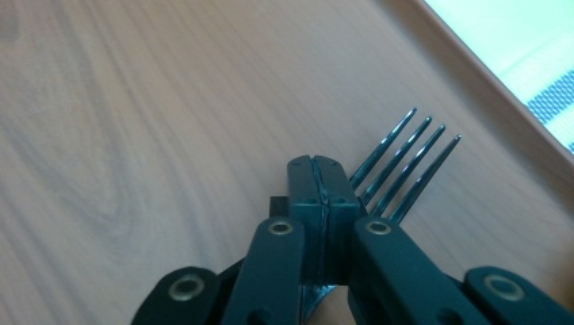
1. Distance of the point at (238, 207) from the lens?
Maybe 11.2 cm.
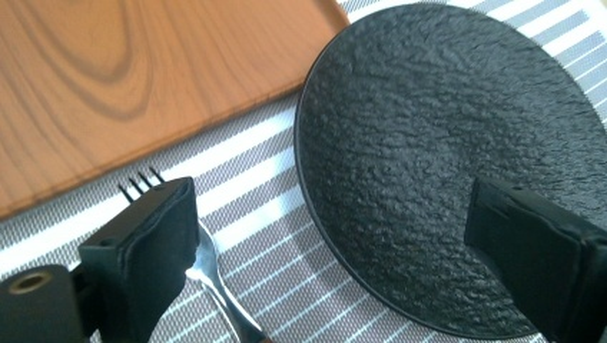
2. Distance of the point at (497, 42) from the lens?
Maybe 21.8 cm.
